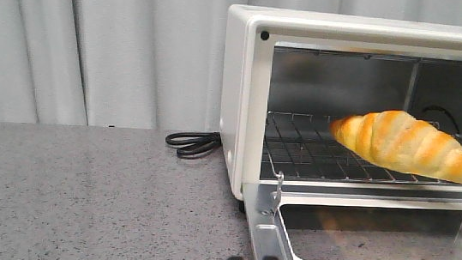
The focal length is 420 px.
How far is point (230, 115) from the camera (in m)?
0.472
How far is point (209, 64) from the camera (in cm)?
67.0
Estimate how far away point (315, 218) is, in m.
0.465
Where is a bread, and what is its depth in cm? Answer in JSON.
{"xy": [397, 142], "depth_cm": 40.1}
